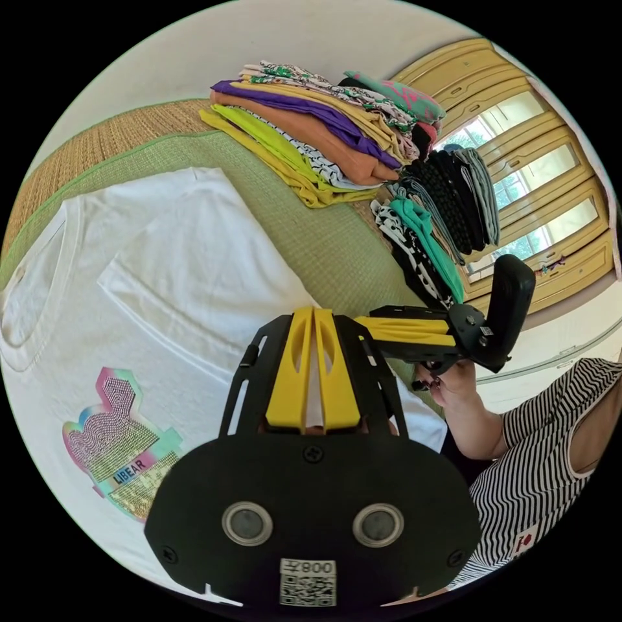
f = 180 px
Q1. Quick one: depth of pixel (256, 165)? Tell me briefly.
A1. Somewhere near 23.4 cm.

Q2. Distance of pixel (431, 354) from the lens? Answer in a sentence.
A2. I'd say 13.8 cm.

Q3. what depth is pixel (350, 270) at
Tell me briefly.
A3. Roughly 27.4 cm from the viewpoint.

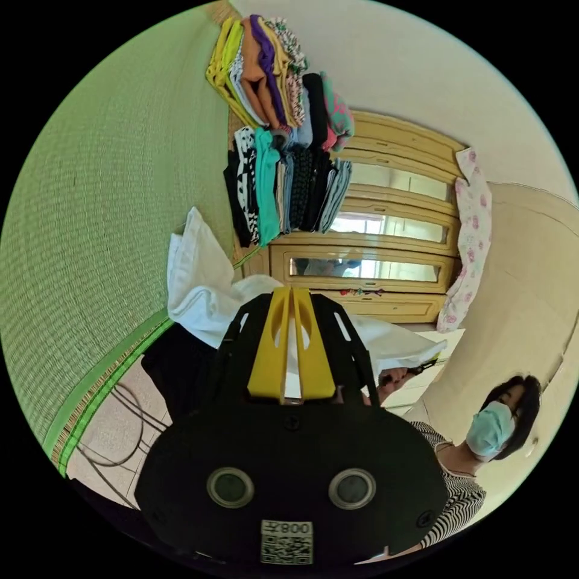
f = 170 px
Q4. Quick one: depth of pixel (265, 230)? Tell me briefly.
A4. Somewhere near 50.7 cm.

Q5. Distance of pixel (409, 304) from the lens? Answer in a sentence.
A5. I'd say 140.3 cm.

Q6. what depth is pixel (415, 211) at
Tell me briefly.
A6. Roughly 104.8 cm from the viewpoint.

